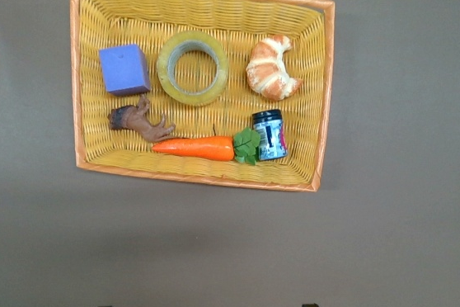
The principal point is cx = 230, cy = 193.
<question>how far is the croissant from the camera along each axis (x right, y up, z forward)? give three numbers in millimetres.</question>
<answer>(63, 180, 508)</answer>
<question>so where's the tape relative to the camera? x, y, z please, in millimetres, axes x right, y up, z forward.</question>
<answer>(-68, 241, 504)</answer>
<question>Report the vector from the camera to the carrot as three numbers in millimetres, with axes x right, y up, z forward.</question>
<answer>(-23, 77, 531)</answer>
